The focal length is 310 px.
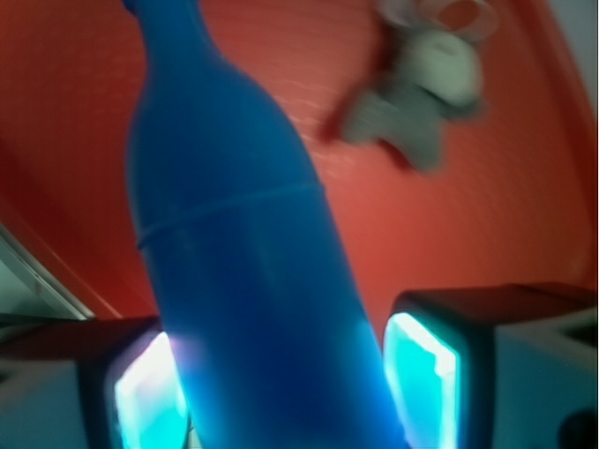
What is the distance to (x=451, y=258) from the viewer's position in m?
0.174

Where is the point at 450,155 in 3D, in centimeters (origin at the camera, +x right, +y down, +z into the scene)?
(8.6, -3.8, 15.7)

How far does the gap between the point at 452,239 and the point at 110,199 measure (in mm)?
181

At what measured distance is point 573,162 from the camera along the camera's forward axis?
0.167m

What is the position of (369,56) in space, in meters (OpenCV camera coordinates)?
(0.039, -0.080, 0.139)

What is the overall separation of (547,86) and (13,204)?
281 millimetres

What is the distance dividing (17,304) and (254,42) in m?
0.179

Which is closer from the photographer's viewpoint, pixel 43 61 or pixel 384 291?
pixel 43 61

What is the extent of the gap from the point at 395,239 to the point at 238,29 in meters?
0.128

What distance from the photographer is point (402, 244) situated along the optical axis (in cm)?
16.8

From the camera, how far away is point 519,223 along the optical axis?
0.569ft

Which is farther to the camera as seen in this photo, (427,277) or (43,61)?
(427,277)

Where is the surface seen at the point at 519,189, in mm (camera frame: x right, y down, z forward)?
(134, -23, 167)

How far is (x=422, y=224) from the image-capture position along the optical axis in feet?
0.545

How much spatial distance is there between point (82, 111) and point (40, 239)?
0.214ft

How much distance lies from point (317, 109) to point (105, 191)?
0.108 metres

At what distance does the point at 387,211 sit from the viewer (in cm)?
16.2

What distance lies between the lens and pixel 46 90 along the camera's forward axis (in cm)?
12.9

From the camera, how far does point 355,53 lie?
0.137 meters

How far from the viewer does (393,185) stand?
0.158m

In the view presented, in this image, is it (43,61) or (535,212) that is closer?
(43,61)
